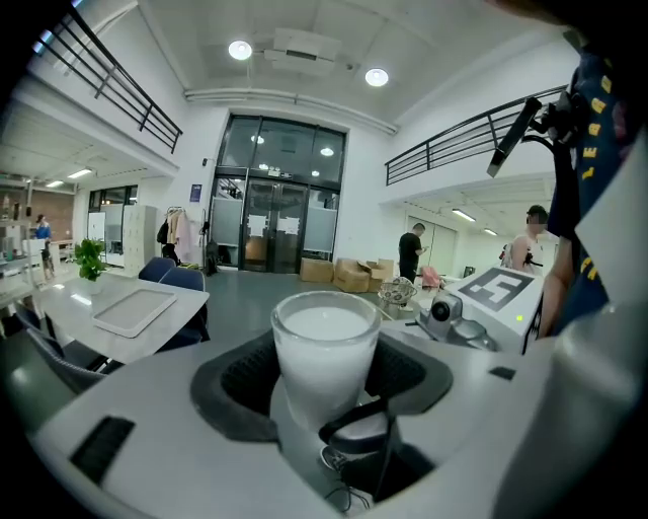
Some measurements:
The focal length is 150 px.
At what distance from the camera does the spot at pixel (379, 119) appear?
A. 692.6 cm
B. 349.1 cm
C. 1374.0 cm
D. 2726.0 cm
B.
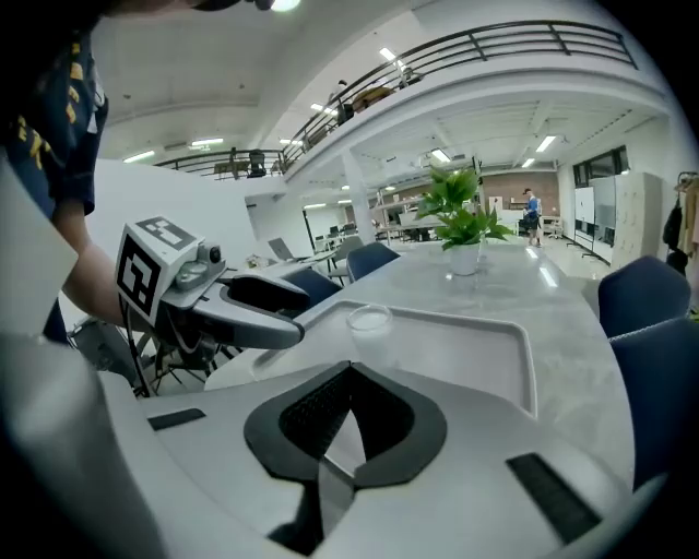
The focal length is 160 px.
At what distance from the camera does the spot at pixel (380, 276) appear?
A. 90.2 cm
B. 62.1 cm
B.
